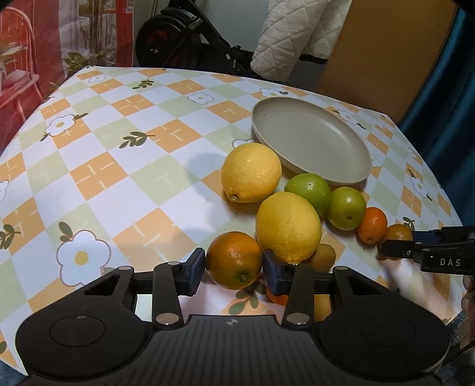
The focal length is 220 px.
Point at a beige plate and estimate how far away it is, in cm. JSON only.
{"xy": [309, 139], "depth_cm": 31.7}
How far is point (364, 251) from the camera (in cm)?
22.2
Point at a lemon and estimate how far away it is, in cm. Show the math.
Location: (251, 172)
Edge pixels: (221, 172), (281, 172)
Size in pixels = 281 - 221 = 60 px
True size ~ 5.7 cm
Depth = focal length * true size / size in pixels = 220 * 5.7 / 60 = 20.9 cm
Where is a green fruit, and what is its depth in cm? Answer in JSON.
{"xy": [310, 186], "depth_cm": 20.8}
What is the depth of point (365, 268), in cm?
20.8
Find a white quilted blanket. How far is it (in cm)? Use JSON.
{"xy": [297, 27], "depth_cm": 57.7}
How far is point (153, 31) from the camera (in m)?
0.927
